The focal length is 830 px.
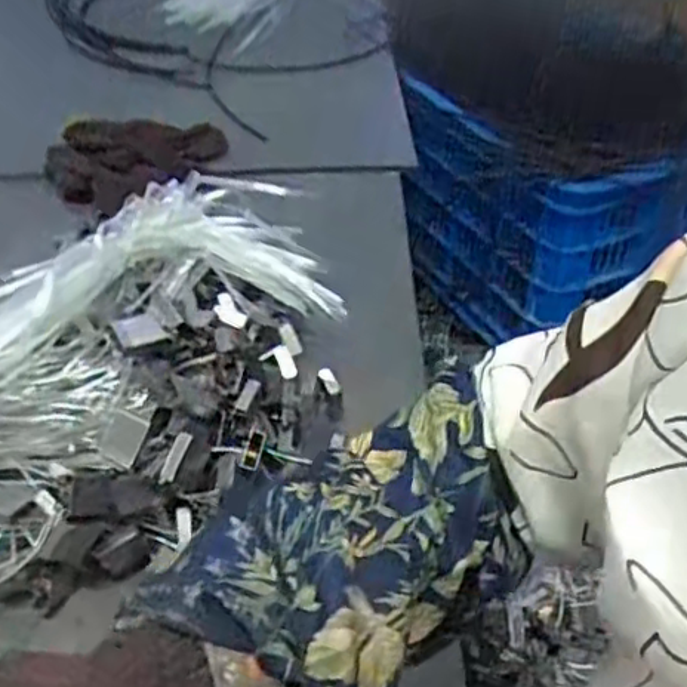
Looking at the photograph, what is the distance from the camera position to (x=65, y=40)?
1.177m

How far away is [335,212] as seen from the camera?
0.886m

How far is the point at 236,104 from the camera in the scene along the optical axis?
46.38 inches

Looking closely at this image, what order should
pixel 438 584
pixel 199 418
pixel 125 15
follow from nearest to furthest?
pixel 438 584
pixel 199 418
pixel 125 15

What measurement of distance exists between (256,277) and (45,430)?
18.9 cm

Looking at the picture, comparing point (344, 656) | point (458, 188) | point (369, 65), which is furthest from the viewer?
point (458, 188)

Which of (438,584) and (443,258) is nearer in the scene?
(438,584)

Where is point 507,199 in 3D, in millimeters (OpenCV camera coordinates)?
(199, -176, 1011)

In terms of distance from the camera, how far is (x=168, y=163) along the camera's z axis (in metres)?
0.873

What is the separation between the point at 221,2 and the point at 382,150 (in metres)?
0.304

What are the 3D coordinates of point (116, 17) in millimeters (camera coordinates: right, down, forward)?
(-353, -507, 1284)

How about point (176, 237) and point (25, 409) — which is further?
point (176, 237)

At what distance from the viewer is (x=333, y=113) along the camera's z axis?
109.5 centimetres

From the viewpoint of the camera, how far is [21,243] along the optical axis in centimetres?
91.6

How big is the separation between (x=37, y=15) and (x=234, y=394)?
0.865 meters

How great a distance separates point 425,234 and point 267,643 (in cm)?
93.9

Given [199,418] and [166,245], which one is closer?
[199,418]

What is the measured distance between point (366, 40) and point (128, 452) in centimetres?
79.8

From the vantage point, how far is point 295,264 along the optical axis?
2.131ft

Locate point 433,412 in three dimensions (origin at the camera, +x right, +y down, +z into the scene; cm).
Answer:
(3.8, 2.9, 35.5)

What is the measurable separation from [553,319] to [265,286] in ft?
1.794

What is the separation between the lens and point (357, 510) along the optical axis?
32.0 cm

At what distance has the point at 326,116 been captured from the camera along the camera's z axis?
1.105 m
